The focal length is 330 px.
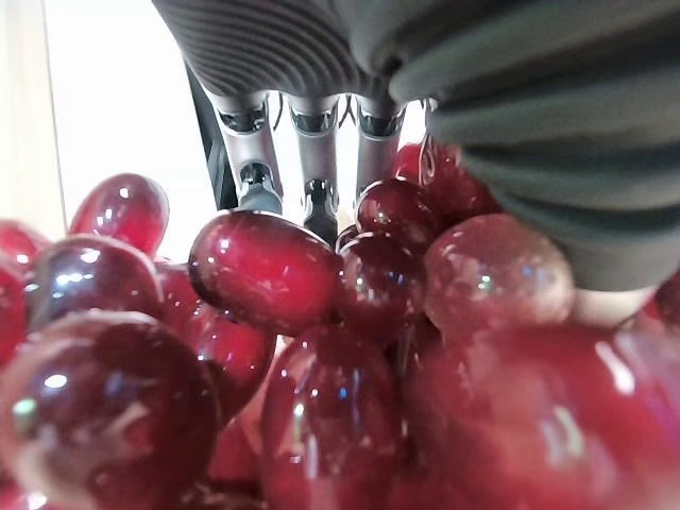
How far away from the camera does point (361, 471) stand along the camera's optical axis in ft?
0.219

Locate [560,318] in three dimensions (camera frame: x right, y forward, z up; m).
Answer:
(0.041, 0.065, -0.008)

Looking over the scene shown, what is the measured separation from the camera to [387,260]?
0.075 m

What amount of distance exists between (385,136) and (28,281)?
101mm

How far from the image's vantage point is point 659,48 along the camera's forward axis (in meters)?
0.038

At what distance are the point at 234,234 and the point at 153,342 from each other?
0.087 feet

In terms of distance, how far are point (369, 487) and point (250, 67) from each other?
93 millimetres

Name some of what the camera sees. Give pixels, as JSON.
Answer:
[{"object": "grapes", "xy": [266, 276]}]

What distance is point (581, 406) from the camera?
0.184 ft

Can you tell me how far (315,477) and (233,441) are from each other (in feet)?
0.070

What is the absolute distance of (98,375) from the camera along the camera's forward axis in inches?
2.14

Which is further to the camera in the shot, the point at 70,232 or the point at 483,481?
the point at 70,232

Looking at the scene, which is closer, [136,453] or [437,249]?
[136,453]

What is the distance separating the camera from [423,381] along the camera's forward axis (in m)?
0.074

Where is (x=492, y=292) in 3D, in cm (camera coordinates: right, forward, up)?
(2.9, 6.6, -0.3)

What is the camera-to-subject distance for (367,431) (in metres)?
0.067

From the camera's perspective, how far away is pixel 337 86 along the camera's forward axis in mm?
79
